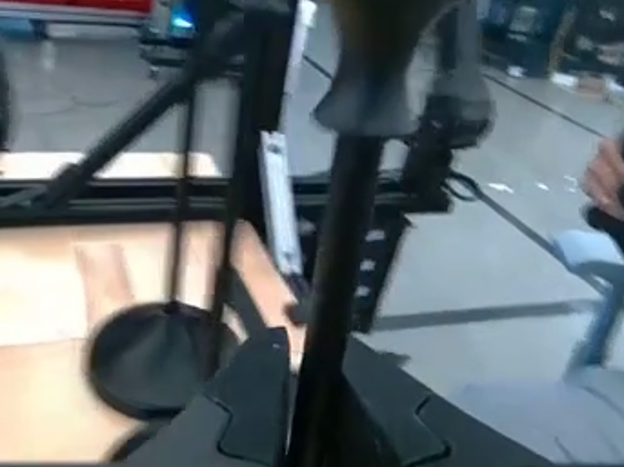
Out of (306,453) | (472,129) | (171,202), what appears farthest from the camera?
(472,129)

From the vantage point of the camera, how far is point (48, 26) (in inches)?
140.77

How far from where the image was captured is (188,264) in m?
0.556

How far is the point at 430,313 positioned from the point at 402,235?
1101 mm

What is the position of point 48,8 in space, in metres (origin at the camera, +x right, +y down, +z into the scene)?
(-1.654, -1.416, 3.551)

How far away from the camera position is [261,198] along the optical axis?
25.22 inches

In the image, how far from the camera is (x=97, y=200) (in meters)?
0.596

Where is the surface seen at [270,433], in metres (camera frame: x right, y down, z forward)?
(-0.005, 0.022, 0.065)

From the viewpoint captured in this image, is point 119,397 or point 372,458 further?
point 119,397

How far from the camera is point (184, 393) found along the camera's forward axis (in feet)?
0.725

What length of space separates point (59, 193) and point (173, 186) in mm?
120

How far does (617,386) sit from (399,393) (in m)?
0.748

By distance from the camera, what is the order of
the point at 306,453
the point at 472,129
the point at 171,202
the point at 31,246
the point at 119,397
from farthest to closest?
the point at 472,129 → the point at 171,202 → the point at 31,246 → the point at 119,397 → the point at 306,453

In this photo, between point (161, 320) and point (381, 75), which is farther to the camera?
point (161, 320)

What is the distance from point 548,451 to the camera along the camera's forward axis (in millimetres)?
647

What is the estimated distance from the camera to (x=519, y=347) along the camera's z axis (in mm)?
1768

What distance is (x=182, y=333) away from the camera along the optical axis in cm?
23.6

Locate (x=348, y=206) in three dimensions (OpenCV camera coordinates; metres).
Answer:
(0.004, -0.003, 0.077)

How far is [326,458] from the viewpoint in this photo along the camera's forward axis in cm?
9.3

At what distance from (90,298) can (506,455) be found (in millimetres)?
478

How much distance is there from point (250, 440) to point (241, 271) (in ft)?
1.691

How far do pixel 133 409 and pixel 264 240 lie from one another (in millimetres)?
418

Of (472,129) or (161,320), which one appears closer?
(161,320)
